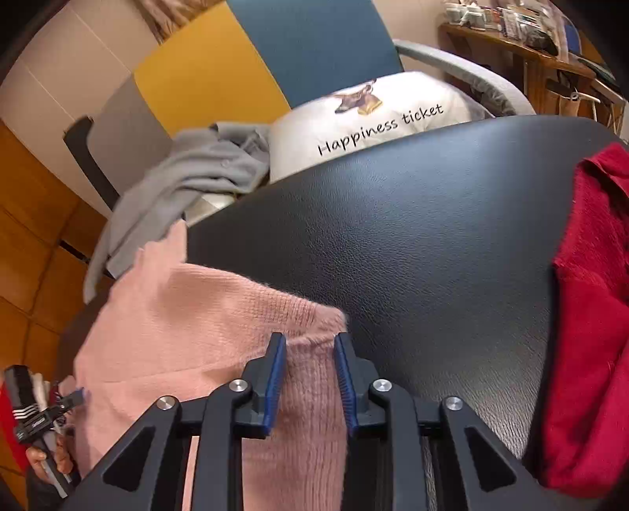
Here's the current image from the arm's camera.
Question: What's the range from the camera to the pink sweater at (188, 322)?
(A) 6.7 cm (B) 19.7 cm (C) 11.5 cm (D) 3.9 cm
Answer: B

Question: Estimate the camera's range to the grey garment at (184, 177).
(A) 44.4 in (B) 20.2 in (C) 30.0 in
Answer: B

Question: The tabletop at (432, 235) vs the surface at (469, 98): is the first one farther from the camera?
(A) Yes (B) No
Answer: B

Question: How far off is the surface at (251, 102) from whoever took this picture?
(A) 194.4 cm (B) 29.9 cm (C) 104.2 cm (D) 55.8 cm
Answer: D

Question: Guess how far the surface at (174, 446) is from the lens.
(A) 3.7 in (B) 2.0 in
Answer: B

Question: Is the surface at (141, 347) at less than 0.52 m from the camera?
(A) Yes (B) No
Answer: A

